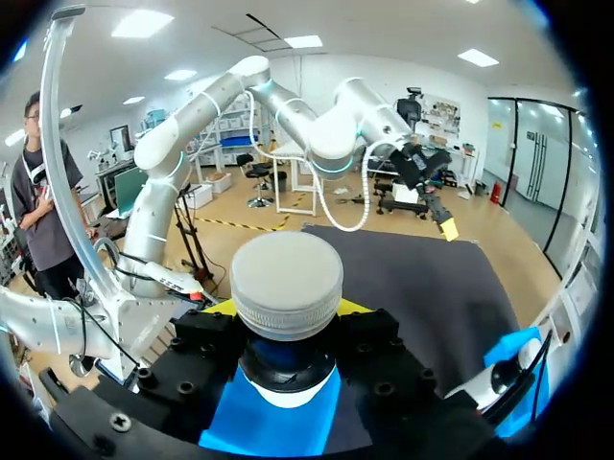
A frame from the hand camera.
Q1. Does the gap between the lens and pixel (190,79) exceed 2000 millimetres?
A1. Yep.

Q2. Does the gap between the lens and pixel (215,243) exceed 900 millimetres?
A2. Yep.

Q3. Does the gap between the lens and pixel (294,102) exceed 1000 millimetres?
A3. Nope.

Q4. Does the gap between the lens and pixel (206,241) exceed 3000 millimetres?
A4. Nope.

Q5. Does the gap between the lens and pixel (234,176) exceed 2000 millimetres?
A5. Yep.

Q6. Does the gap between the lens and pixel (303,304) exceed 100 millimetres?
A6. Nope.

